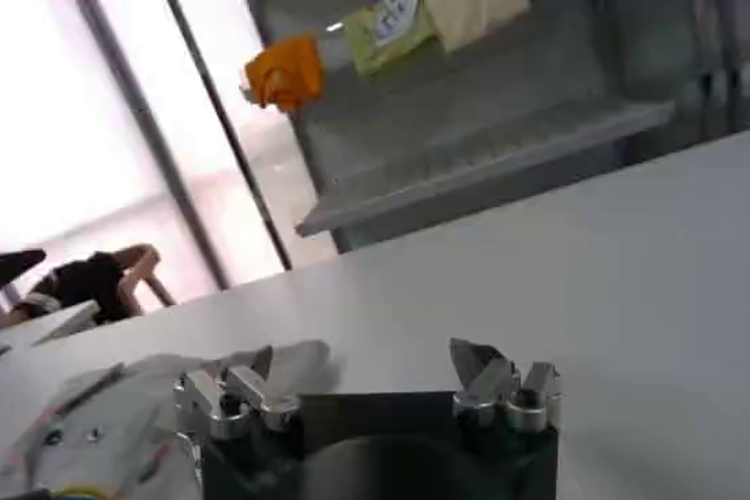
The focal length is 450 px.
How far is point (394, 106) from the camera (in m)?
1.413
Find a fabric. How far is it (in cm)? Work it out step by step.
Location: (285, 72)
Opposite edges: (276, 43), (295, 108)
Size in pixels = √((295 - 276)² + (108 - 43)²) = 68 px
Actual size ≈ 15.4 cm
Distance = focal length · actual size / size in pixels = 450 · 15.4 / 68 = 101.9 cm
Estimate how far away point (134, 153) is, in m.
1.942
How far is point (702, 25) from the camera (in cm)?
80.6
